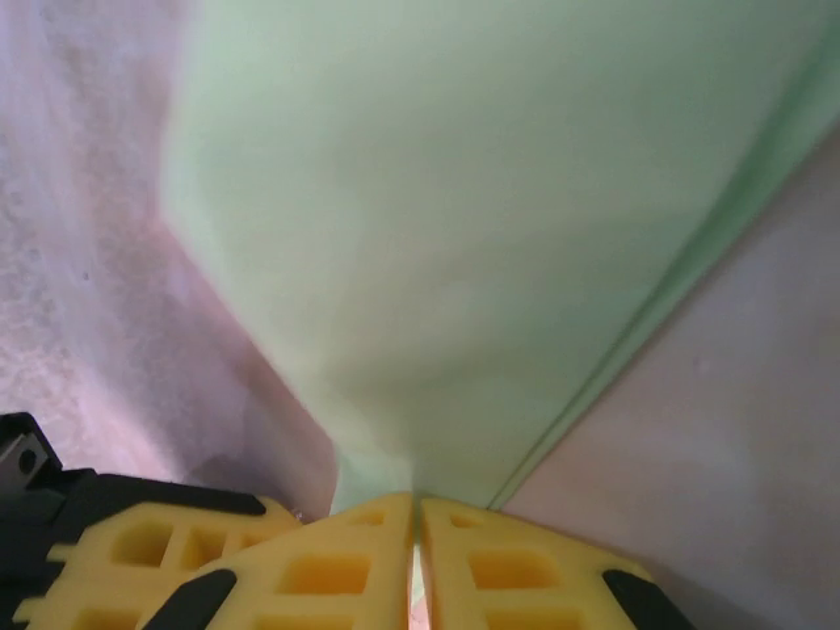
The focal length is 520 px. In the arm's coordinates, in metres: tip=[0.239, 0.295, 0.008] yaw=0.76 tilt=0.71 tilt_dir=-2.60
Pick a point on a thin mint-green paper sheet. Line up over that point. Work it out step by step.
Thin mint-green paper sheet: pixel (450, 204)
Spot straight below the gripper: (424, 515)
Offset right in the picture: about 0.008 m
Offset up in the picture: about 0.056 m
Picture right, in the arm's axes = (cos(yaw), sin(yaw)) = (cos(0.76), sin(0.76)) = (0.725, 0.689)
Picture up, in the arm's axes = (-sin(yaw), cos(yaw)) = (-0.689, 0.725)
Move = offset right * picture right + offset up * picture up = 0.008 * (0.725, 0.689) + 0.056 * (-0.689, 0.725) = (-0.033, 0.046) m
Goal = tip + move = (0.239, 0.295) + (-0.033, 0.046) = (0.206, 0.341) m
Length of the move = sqrt((-0.033)^2 + 0.046^2) = 0.057 m
Lined up before moving (within 0.02 m)? 0.057 >= 0.02, so no
